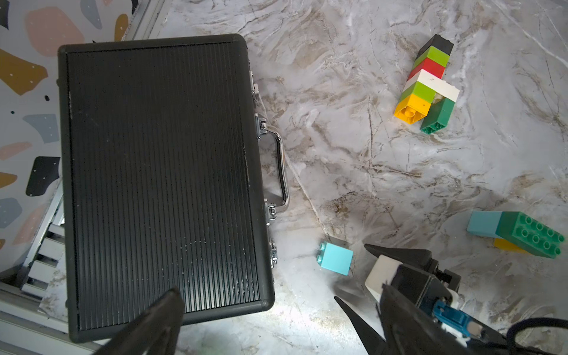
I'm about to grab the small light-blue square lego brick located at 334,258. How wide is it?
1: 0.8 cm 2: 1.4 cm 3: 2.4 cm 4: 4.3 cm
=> 4
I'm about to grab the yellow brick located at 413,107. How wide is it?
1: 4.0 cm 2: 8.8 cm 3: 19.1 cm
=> 1
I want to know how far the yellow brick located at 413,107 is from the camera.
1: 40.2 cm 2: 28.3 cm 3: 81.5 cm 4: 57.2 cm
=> 2
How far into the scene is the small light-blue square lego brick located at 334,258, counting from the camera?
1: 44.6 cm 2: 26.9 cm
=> 2
